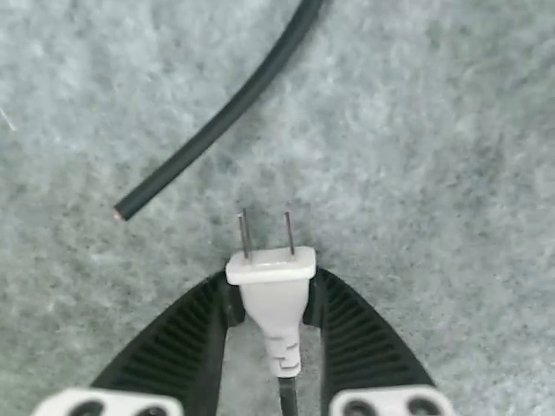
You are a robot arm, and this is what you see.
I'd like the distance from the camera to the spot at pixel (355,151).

0.108 meters.

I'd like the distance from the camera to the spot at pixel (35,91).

0.092 meters.

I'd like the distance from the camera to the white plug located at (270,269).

0.106 meters.

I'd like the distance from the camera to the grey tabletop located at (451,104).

0.105 meters.

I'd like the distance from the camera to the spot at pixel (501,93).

0.105 meters.

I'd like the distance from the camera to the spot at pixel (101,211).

0.106 meters.

